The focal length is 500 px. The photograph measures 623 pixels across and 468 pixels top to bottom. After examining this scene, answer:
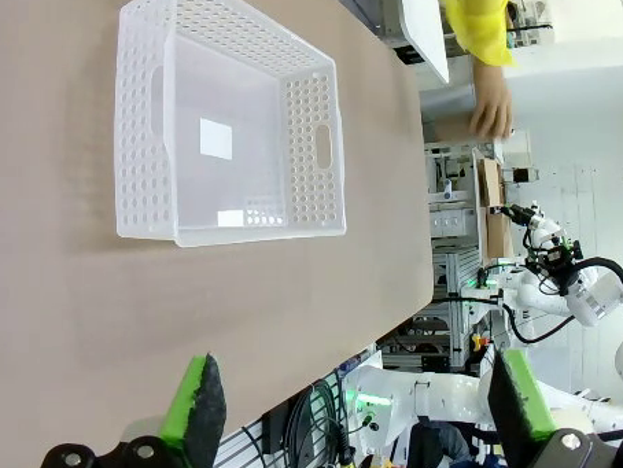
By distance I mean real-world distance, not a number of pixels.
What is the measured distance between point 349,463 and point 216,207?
75.8cm

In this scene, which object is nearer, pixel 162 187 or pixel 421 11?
pixel 162 187

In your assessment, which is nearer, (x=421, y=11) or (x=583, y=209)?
(x=421, y=11)

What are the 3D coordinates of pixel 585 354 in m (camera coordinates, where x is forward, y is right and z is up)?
(3.759, 2.350, -1.059)

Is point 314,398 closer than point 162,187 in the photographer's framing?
No

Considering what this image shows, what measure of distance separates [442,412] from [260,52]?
85.3 cm

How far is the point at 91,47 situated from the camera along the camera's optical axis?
34.9cm

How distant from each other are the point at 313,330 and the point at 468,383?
1.777 feet

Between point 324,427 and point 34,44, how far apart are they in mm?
882

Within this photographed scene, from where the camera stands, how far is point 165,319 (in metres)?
0.415

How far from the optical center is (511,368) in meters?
0.121

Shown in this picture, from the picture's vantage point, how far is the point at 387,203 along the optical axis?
94.8 centimetres

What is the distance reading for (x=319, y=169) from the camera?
58.9cm

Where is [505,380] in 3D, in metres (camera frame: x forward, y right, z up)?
(0.121, 0.051, -0.039)

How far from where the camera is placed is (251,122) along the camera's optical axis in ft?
1.795

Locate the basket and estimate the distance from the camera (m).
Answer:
(143,113), 0.346 m

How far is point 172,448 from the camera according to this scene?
0.095 meters

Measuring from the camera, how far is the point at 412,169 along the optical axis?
1122 mm
